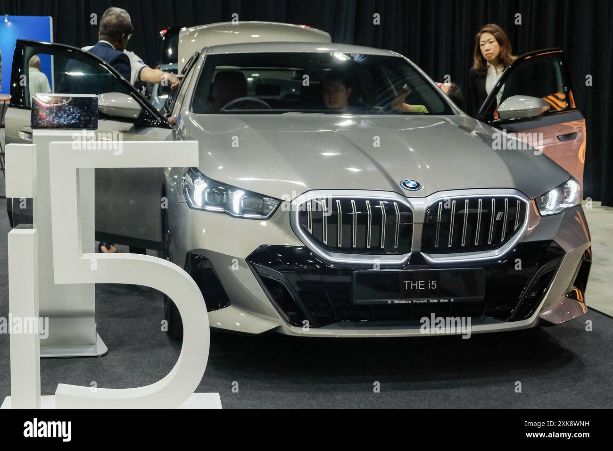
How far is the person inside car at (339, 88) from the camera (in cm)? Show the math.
Edge pixels: (336, 71), (336, 111)
True size ~ 18.4 cm
Apparent size = 111 - 71 = 40 px
Focal length ~ 760 px
Depth = focal length * true size / apparent size = 760 * 18.4 / 40 = 349.6 cm
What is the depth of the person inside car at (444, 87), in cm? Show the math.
Edge pixels: (392, 102), (462, 98)
True size ~ 32.9 cm
Apparent size = sqrt((462 - 392)**2 + (102 - 98)**2) = 70 px
Depth = focal length * true size / apparent size = 760 * 32.9 / 70 = 357.2 cm
